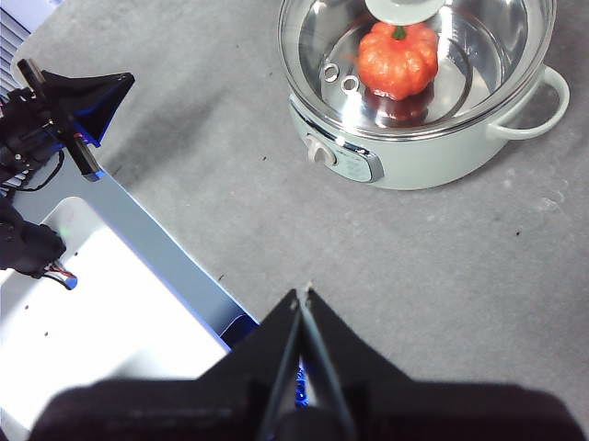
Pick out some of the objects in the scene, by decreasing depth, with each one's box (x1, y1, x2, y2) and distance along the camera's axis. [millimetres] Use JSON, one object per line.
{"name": "glass lid", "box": [279, 0, 556, 139], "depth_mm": 437}
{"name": "orange pumpkin", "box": [358, 22, 438, 100], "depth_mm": 397}

